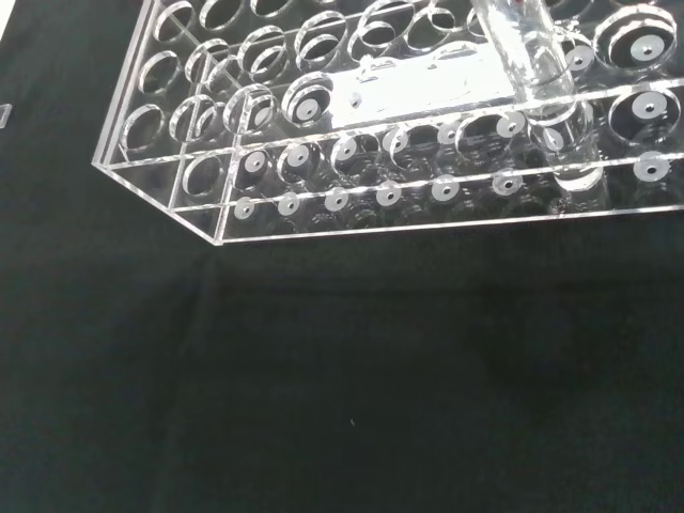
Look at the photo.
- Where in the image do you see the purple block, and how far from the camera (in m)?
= not visible
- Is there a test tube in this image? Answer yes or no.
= yes
